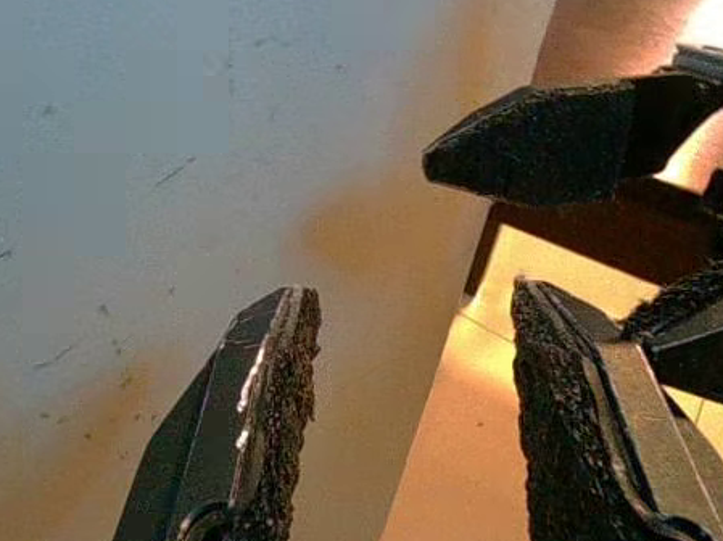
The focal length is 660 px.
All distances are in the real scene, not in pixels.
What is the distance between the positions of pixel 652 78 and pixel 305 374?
11.5 centimetres

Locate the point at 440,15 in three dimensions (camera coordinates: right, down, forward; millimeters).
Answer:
(25, -81, 203)

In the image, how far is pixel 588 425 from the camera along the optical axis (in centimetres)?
7.8

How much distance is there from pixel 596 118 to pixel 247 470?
0.121m

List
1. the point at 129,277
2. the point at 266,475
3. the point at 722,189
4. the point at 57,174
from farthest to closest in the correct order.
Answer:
the point at 722,189 → the point at 129,277 → the point at 57,174 → the point at 266,475

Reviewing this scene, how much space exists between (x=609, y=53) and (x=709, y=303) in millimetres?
394

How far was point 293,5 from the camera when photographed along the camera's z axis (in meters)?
0.140

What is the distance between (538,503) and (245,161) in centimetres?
9.6

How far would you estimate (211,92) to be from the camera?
129mm

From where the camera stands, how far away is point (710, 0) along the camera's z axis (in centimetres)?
57.8

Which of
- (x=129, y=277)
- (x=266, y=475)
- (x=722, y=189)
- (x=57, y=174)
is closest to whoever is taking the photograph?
(x=266, y=475)

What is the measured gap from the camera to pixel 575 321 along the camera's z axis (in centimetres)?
9.2

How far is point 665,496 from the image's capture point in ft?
0.225

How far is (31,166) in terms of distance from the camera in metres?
0.098

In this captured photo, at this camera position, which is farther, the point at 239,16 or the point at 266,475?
the point at 239,16

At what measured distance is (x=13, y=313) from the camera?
0.107 m

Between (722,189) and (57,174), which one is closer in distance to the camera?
(57,174)

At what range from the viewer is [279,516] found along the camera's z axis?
0.080m

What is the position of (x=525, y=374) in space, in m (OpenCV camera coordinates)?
(0.024, 0.015, 0.097)

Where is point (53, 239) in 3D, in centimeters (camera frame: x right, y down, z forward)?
(-5.2, -0.5, 10.8)

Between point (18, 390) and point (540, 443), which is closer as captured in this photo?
point (540, 443)

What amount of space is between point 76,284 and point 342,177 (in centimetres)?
9.5

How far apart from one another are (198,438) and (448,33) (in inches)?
6.93
